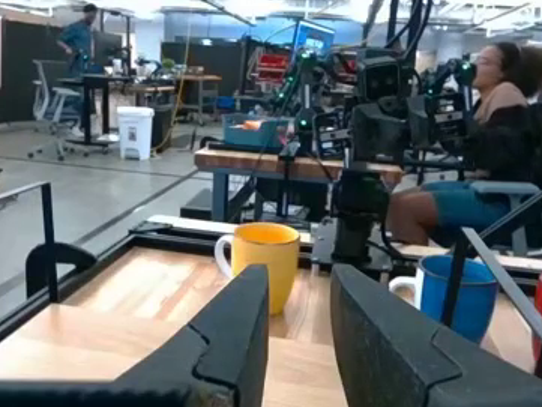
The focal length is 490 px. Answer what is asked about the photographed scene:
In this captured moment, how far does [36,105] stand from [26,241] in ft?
9.891

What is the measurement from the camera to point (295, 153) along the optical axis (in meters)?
1.830

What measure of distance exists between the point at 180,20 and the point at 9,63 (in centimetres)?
195.4

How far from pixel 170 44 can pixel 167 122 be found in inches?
34.16

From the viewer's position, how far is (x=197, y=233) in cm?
88.8

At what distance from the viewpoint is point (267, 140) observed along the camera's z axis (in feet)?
6.453

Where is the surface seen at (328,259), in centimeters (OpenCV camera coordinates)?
(9.2, 9.0, 79.1)

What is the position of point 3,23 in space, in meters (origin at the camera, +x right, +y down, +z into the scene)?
(-2.859, -1.926, 5.097)

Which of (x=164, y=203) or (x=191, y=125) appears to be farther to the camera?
(x=191, y=125)

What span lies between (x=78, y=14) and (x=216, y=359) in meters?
6.135

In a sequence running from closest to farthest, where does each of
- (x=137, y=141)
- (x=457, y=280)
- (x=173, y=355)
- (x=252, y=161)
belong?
(x=173, y=355) → (x=457, y=280) → (x=252, y=161) → (x=137, y=141)

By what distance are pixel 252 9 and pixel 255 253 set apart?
5.089 m

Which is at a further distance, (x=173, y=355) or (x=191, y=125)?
(x=191, y=125)

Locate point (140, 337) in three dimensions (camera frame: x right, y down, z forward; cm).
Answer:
(-12.8, 13.1, 47.4)

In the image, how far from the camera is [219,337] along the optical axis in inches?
2.79

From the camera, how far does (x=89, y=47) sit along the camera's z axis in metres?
5.276

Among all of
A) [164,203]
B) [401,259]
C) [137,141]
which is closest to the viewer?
[401,259]

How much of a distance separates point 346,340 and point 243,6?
557.6 cm

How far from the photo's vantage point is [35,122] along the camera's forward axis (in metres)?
5.778

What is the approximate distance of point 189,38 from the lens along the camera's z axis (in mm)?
5357

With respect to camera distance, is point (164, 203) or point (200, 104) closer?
point (164, 203)

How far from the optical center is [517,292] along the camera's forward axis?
0.299 metres

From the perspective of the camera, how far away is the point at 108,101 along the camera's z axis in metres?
5.677
